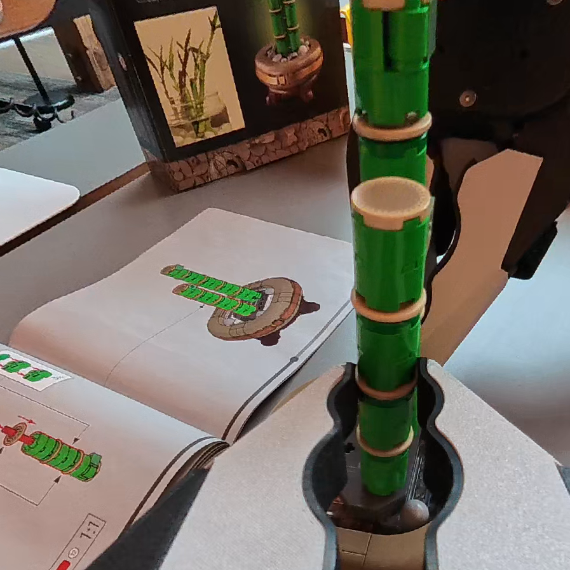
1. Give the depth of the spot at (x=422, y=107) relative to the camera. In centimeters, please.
11.3 cm
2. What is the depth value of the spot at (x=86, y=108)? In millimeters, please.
3062 mm
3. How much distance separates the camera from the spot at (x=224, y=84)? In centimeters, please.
49.2 cm
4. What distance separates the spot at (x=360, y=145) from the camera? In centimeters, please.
11.9 cm
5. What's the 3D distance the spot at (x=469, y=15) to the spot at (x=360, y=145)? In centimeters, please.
11.7 cm
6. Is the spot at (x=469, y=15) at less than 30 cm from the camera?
Yes
